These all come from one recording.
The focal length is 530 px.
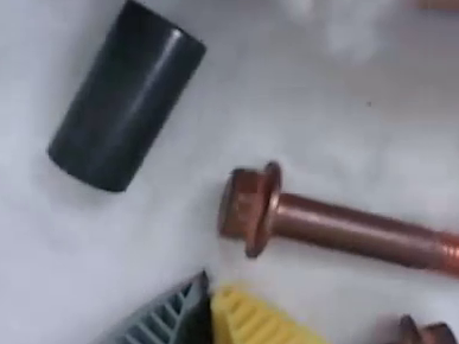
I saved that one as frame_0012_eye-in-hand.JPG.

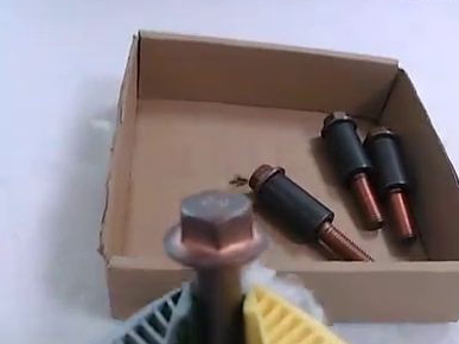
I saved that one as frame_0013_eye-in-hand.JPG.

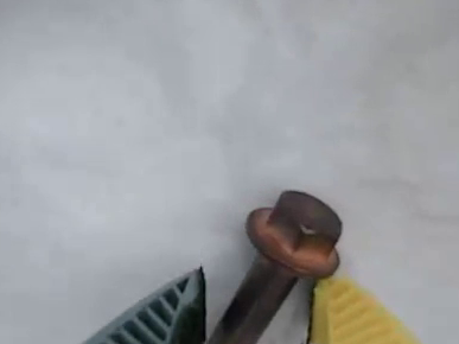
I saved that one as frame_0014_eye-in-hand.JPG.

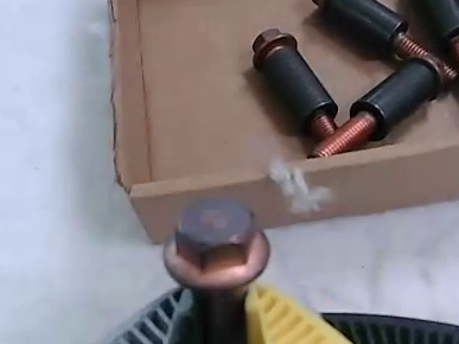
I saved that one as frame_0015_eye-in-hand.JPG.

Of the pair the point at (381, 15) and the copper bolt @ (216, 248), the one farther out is the point at (381, 15).
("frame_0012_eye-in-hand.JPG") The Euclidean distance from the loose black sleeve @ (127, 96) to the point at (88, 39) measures 0.023 m.
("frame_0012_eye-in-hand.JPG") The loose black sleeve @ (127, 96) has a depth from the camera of 0.108 m.
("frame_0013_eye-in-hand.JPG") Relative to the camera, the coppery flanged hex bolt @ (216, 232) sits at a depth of 0.107 m.
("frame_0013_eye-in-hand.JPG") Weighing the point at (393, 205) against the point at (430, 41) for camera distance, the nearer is the point at (393, 205).
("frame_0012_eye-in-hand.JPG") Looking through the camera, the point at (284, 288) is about 0.132 m away.
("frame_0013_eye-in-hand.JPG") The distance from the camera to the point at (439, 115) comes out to 0.370 m.
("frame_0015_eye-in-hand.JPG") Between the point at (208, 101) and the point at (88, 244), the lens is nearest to the point at (88, 244).
